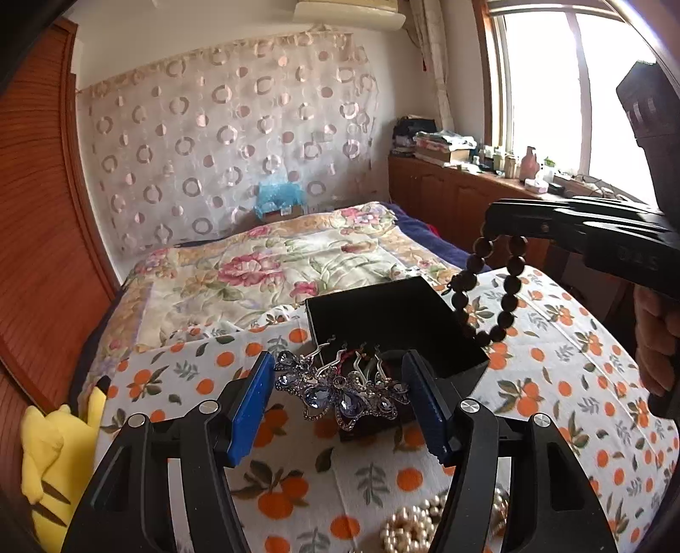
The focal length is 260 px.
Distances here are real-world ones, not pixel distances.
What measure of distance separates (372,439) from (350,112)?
212.6cm

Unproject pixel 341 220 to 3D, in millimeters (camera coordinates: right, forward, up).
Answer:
(12, 1319, 353)

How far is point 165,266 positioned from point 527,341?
130.1 centimetres

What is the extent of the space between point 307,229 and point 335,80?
1321 millimetres

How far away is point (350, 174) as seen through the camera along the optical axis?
197.2 centimetres

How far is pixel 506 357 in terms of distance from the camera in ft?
0.789

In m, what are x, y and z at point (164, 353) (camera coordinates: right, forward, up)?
(-0.220, 0.270, -0.080)

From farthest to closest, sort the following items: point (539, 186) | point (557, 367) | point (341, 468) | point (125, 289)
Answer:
point (539, 186), point (125, 289), point (557, 367), point (341, 468)

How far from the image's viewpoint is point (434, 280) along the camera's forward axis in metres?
0.850

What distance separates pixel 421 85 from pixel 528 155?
1.227 metres

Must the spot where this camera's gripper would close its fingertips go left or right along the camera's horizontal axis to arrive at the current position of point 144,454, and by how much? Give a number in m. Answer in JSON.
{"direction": "left", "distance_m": 0.053}

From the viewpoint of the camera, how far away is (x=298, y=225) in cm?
129.3

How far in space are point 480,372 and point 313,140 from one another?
78.80 inches

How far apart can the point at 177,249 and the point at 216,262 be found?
297mm

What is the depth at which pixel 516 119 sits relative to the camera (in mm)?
1288

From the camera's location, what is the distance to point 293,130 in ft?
5.483

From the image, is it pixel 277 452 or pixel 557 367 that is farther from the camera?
pixel 557 367

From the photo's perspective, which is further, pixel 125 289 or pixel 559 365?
pixel 125 289

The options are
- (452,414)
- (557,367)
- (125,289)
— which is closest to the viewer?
(452,414)

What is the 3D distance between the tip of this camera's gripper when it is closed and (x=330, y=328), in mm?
139

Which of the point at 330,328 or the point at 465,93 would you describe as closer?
the point at 330,328

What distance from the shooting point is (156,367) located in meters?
0.251

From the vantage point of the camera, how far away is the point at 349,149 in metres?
1.862

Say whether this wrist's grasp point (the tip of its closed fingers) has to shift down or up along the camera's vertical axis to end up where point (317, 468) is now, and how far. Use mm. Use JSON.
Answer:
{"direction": "down", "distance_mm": 106}

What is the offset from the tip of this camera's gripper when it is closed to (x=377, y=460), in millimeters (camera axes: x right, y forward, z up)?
(30, 44, -100)

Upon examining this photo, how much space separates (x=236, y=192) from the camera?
1.755 m

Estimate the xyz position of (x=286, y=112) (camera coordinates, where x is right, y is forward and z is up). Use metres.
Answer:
(-0.387, 1.570, 1.299)
